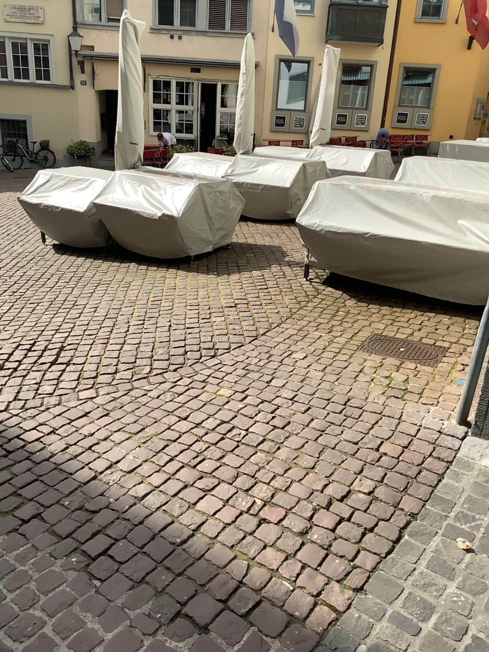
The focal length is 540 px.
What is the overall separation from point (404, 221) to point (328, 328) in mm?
1214

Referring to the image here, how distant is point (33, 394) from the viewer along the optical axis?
11.1 ft

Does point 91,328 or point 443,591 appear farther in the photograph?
point 91,328

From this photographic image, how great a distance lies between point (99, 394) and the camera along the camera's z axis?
133 inches

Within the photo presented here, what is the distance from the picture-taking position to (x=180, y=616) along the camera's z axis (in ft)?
5.95

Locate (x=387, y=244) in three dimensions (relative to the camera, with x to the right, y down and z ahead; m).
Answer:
(1.19, -0.61, 4.48)

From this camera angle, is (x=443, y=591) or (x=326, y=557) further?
(x=326, y=557)

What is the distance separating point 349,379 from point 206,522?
1.56 metres

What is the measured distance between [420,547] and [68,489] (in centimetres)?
154

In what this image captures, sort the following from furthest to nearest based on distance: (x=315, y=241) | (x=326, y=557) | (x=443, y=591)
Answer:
1. (x=315, y=241)
2. (x=326, y=557)
3. (x=443, y=591)

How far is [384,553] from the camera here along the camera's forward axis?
2086mm

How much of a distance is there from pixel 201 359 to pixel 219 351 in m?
0.17

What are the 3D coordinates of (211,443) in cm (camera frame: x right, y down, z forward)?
(-17, 65, 283)

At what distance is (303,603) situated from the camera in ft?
6.12

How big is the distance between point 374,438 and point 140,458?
121 centimetres

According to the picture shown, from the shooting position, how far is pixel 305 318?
4.53 m

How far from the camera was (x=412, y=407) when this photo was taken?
123 inches

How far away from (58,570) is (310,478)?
114 cm

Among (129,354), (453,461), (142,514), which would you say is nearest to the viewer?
(142,514)

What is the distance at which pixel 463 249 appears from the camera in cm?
409

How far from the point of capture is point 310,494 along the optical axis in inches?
95.2

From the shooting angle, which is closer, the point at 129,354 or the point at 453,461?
the point at 453,461

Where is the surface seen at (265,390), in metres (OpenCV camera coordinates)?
(0.13, 0.44, 3.40)
